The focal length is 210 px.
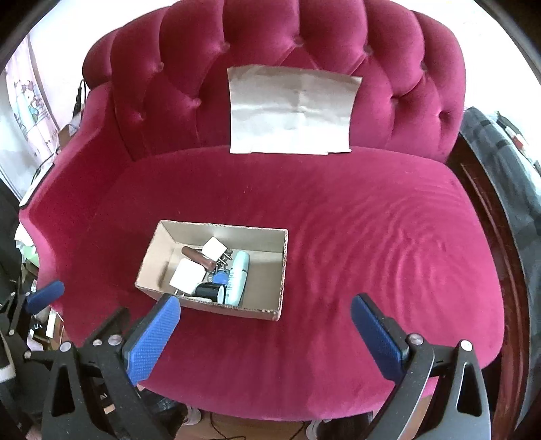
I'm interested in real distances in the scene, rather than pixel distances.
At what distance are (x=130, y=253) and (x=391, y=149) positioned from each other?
0.718 m

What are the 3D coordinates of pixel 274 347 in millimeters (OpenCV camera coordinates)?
(11, 162, 271)

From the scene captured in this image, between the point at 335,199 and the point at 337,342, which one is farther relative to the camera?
the point at 335,199

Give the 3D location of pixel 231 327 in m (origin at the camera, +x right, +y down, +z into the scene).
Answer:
(-0.054, 0.138, 0.289)

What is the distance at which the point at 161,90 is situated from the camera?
0.416m

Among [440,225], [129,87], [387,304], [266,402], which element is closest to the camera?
[266,402]

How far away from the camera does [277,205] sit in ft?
1.311

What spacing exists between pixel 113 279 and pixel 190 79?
1.671 feet

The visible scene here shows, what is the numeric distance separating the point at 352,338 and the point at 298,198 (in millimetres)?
274

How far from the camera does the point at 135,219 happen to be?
41.1 centimetres

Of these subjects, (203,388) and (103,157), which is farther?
(103,157)

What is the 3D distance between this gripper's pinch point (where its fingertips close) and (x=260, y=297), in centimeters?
18.7

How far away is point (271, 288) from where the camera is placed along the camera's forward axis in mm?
314

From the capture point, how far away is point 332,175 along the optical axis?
0.433 metres

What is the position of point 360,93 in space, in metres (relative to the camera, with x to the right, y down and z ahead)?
(0.233, -0.351, 0.395)

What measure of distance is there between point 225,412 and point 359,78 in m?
0.688

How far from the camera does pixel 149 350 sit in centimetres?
7.1

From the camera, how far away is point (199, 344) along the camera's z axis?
0.275 metres

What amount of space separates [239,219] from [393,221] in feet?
0.997

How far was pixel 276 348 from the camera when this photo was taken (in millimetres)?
270

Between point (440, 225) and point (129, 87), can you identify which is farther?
point (129, 87)

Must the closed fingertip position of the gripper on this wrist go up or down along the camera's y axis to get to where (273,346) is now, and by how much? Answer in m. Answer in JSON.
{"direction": "down", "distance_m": 0.125}

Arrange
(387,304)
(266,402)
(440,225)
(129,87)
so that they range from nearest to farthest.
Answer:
(266,402) < (387,304) < (440,225) < (129,87)

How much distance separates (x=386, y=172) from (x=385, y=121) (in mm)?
157

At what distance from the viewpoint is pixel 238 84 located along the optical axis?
1.290 feet

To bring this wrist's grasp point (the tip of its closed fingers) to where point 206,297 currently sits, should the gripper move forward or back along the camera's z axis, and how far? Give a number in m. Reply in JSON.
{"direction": "forward", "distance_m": 0.153}

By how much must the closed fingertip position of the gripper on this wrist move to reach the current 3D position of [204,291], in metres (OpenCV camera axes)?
(-0.092, 0.046, 0.155)
